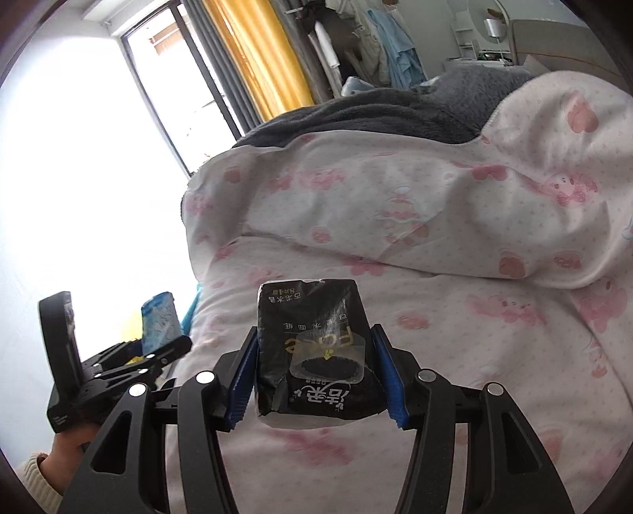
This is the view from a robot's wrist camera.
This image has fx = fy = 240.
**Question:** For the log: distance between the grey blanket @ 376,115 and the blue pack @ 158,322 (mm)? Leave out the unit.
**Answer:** 388

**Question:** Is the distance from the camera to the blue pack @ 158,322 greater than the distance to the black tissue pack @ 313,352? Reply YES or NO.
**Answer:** YES

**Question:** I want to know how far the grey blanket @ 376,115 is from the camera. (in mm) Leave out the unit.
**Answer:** 300

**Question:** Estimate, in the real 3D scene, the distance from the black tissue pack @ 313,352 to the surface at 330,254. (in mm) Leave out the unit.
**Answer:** 215

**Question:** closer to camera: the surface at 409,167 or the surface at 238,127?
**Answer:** surface at 409,167

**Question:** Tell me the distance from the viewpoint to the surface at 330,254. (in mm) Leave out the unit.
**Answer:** 304

